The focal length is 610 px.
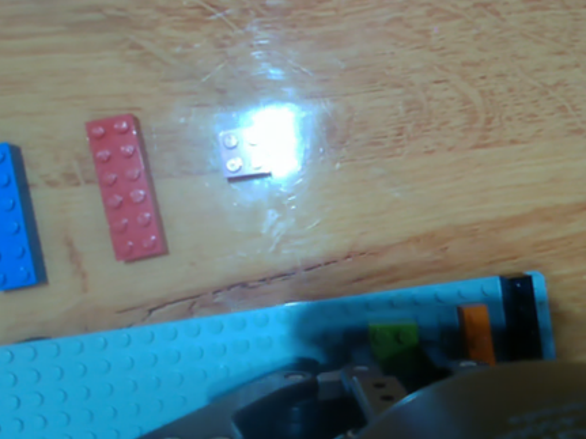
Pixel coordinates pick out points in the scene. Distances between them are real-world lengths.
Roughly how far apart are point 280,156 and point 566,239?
0.347ft

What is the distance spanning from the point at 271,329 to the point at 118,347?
0.164ft

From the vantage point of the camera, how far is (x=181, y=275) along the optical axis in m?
0.217

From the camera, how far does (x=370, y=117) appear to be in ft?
0.717

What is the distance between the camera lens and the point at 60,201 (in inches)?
8.54

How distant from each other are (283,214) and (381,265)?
0.129ft

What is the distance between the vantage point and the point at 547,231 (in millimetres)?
219

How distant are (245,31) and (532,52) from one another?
0.102 meters

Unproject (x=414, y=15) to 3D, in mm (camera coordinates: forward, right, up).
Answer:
(219, 43, 72)

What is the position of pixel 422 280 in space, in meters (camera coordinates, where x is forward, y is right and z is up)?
(0.218, 0.046, -0.022)

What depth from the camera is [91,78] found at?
0.714 feet

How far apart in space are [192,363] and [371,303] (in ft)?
0.206

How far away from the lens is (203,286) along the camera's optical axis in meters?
0.217

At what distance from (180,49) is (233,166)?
47mm

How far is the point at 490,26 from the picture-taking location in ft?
0.720

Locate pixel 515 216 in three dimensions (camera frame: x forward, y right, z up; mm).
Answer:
(219, 79, 1)

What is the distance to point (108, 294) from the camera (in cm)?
21.7

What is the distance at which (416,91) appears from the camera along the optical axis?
219 millimetres
